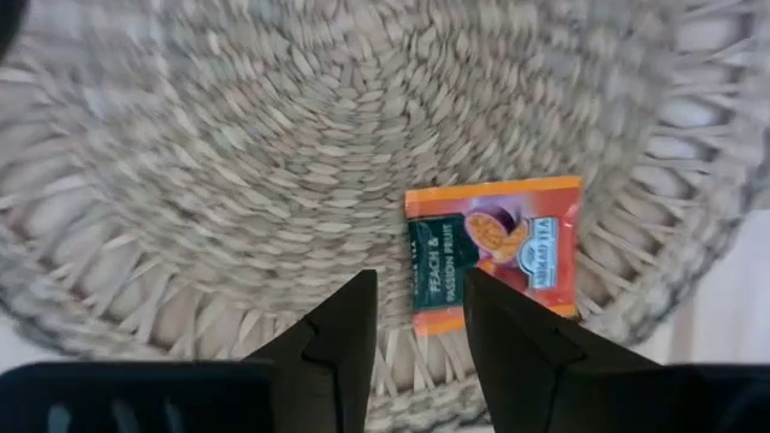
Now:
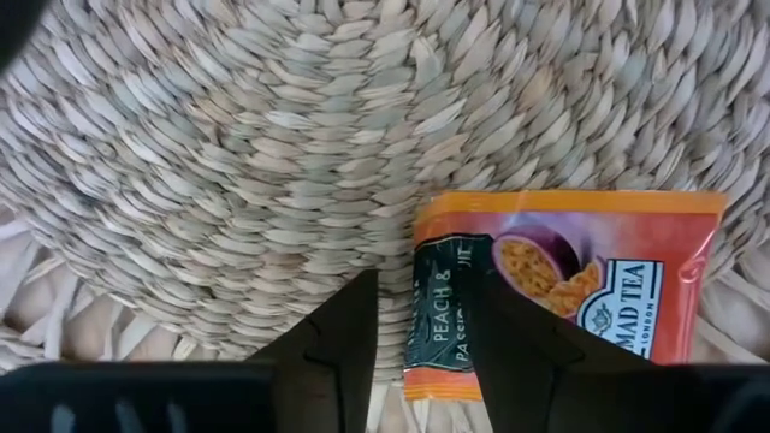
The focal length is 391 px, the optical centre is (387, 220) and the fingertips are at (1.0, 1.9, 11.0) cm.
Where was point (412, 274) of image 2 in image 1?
[411, 244]
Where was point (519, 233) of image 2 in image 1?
[479, 211]
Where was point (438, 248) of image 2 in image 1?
[429, 225]
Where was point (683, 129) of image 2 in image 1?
[557, 145]
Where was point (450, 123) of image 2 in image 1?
[431, 148]
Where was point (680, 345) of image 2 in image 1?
[570, 263]
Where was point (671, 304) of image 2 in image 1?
[563, 240]
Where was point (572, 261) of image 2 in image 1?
[511, 224]
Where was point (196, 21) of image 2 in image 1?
[274, 92]
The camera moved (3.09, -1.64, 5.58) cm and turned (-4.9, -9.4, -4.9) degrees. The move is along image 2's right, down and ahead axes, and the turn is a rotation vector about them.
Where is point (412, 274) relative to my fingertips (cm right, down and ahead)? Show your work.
In image 1: (411, 244)
Lens distortion: small
Corrected for the turn = (411, 244) rotated by (4.9, 9.4, 4.9) degrees = (476, 215)
Disparity in x = 476 - 412 = 64 px
Pixels from centre = 476 - 387 = 89 px
Depth = (focal length × move right - pixels from centre × move ahead) / disparity = (391 × 3.09 - 89 × 5.58) / 64 = (1208.19 - 496.62) / 64 = 711.57 / 64 = 11.1 cm
Right of the camera = (x - centre x) × depth / focal length = (412 - 387) × 11.1 / 391 = 0.7 cm
Down from the camera = (y - centre y) × depth / focal length = (274 - 220) × 11.1 / 391 = 1.5 cm
From the fingertips = (right, down, depth) - fingertips = (0.7, 1.5, 11.1) - (1.0, 1.9, 11.0) = (-0.3, -0.4, 0.1) cm
Would the fingertips close on that exact spot? yes
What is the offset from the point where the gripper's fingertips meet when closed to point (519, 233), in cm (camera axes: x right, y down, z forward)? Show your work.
In image 1: (479, 211)
Lens distortion: small
Corrected for the turn = (479, 211) rotated by (4.9, 9.4, 4.9) degrees = (553, 187)
Disparity in y = 187 - 233 = -46 px
Pixels from centre = 187 - 220 = -33 px
Depth = (focal length × move down - pixels from centre × move ahead) / disparity = (391 × (-1.64) - (-33) × 5.58) / (-46) = (-641.24 - (-184.14)) / (-46) = -457.1 / (-46) = 9.9 cm
Right of the camera = (x - centre x) × depth / focal length = (519 - 387) × 9.9 / 391 = 3.3 cm
Down from the camera = (y - centre y) × depth / focal length = (233 - 220) × 9.9 / 391 = 0.3 cm
From the fingertips = (right, down, depth) - fingertips = (3.3, 0.3, 9.9) - (1.0, 1.9, 11.0) = (2.3, -1.6, -1.1) cm
Would the fingertips close on that exact spot? no
